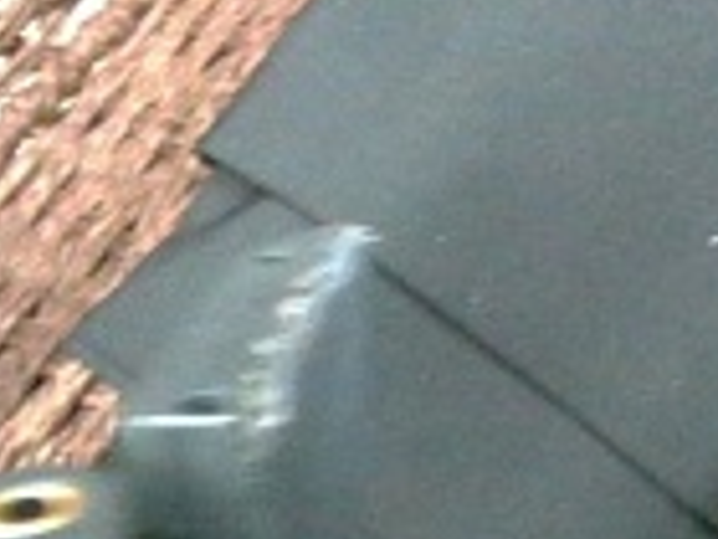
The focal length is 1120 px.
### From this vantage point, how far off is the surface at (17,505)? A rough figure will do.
3 in.

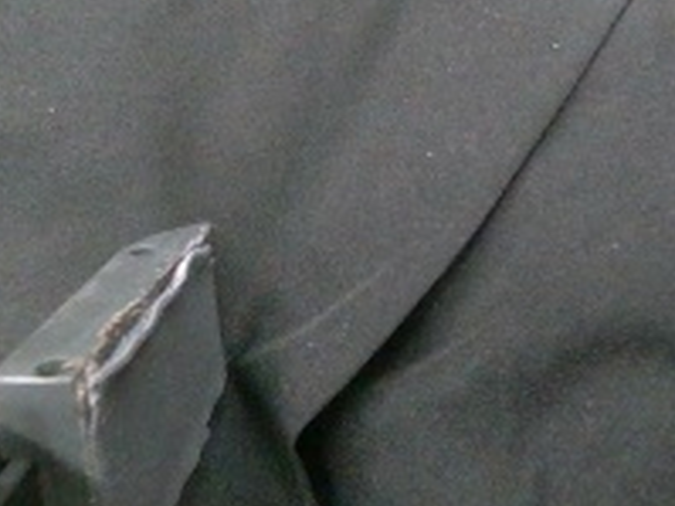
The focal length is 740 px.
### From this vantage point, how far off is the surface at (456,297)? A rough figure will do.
4 in.

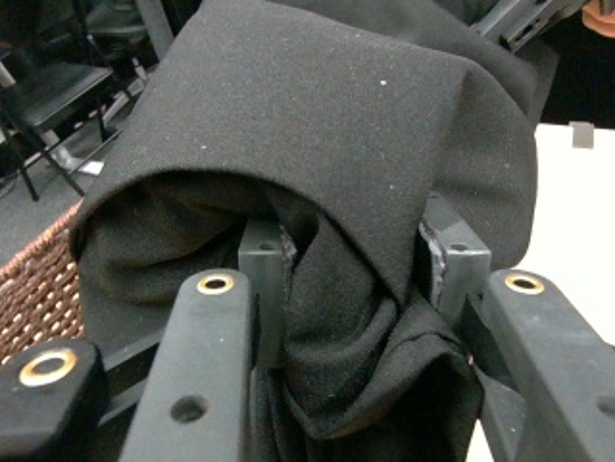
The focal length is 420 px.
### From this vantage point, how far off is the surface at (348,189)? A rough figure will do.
3 in.

